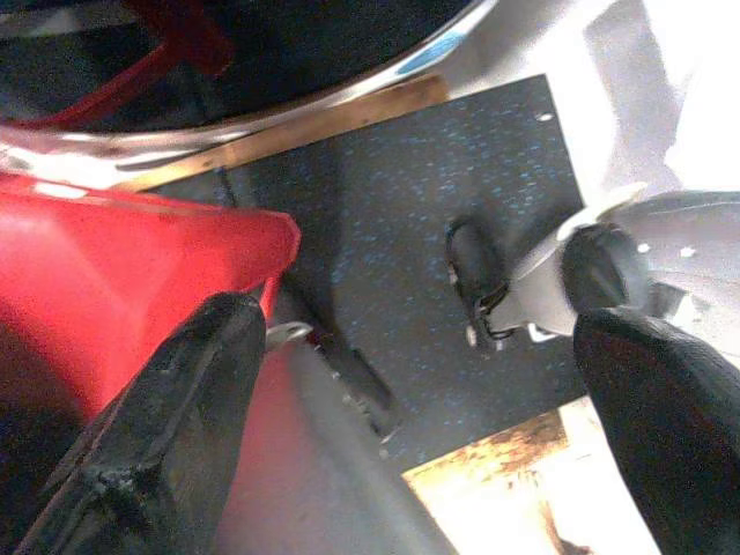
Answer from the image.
### I want to know how far the surface at [372, 198] is from the camera. [m]
0.658

### Could you tell me how far apart the surface at [497, 470] and the surface at [372, 198] really are, in m?
0.462

### Estimate how far the surface at [174, 389] lies from the surface at [620, 239] in the physical scene. [m]
0.280

